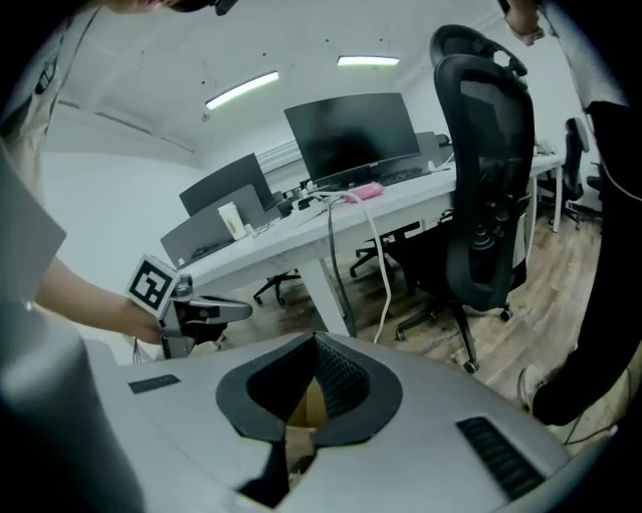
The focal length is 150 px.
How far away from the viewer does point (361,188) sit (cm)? Approximately 40.2 cm
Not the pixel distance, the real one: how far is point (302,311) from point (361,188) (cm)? Approximately 110.2 cm
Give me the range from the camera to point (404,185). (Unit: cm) Approximately 43.7 cm
